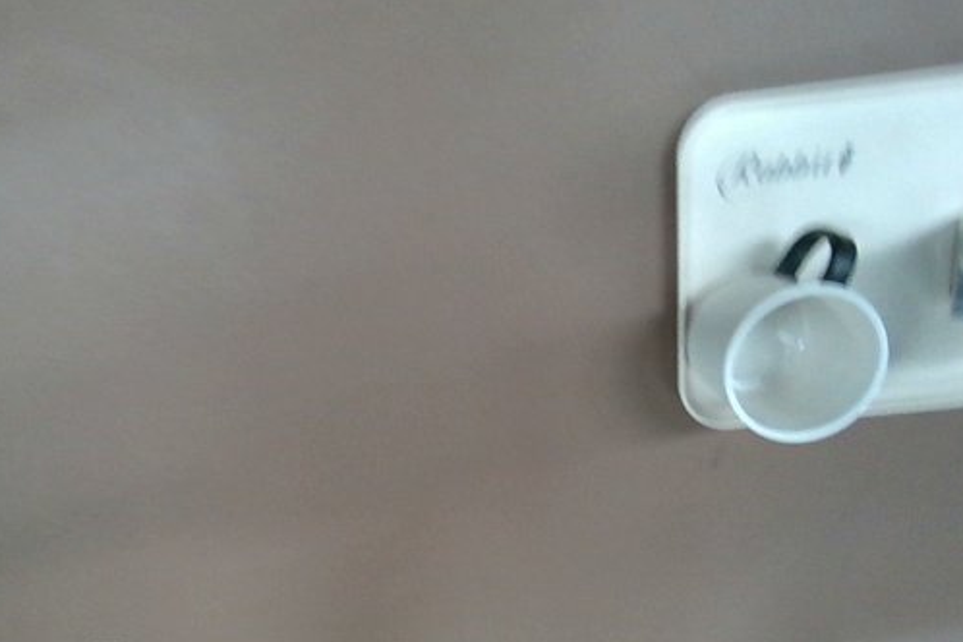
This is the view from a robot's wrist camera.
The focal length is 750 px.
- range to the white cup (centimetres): 52.8
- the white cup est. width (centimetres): 10.0
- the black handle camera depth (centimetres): 46.8
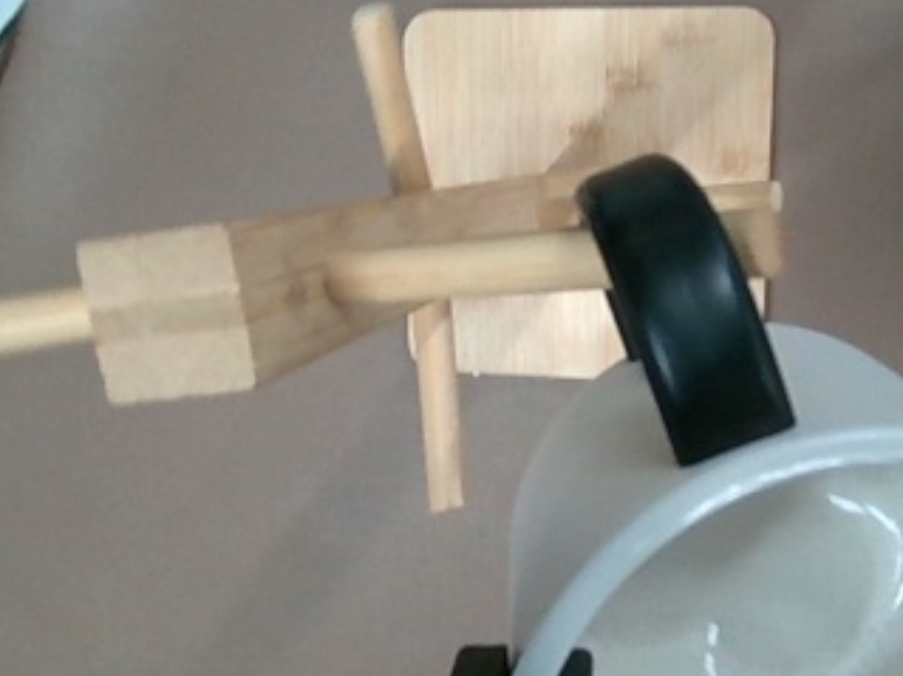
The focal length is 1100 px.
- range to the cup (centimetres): 21.0
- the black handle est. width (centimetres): 1.6
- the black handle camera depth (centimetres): 13.1
